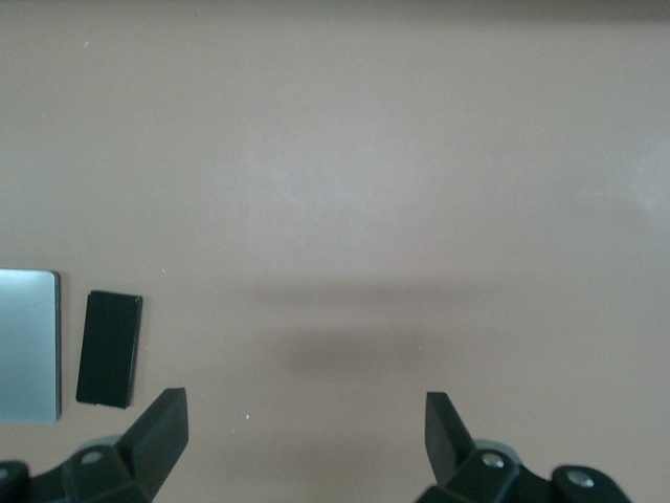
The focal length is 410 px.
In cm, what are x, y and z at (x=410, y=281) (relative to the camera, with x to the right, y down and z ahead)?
(10.0, 3.9, 55.5)

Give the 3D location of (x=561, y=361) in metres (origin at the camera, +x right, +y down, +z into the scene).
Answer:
(0.313, 0.151, 0.563)

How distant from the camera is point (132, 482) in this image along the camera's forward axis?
10.5 centimetres

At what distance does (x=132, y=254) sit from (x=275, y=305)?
8.19 inches

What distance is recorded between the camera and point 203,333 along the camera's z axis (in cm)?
55.8

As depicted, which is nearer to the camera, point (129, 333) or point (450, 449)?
point (450, 449)

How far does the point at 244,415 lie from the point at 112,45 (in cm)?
53.1

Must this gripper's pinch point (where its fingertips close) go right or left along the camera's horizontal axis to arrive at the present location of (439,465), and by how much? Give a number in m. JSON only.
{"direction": "right", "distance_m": 0.043}

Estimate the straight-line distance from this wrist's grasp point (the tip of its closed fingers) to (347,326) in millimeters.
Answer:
397

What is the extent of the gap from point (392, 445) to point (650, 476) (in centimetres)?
37.1

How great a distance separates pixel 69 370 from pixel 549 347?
670 millimetres

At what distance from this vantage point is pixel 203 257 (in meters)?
0.552

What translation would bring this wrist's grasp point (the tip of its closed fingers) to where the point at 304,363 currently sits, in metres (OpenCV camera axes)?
(-0.036, 0.092, 0.397)

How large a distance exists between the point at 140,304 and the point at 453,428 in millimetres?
529

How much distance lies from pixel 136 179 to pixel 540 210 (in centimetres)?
55.0

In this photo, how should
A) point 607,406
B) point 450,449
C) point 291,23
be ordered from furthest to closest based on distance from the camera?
point 607,406, point 291,23, point 450,449

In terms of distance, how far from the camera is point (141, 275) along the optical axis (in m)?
0.553

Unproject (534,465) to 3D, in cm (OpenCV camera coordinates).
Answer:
(28.0, 30.3, 57.1)

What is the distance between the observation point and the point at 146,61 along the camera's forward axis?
53.4cm

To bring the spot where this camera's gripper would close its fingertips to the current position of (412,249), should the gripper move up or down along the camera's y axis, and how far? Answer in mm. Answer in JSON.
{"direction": "up", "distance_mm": 64}

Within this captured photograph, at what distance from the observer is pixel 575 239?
552mm

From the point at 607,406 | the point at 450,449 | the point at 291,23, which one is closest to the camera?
the point at 450,449

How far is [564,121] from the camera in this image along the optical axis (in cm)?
54.1

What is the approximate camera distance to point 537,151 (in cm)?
54.4

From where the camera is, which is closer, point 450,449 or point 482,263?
point 450,449

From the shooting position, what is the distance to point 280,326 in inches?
21.97
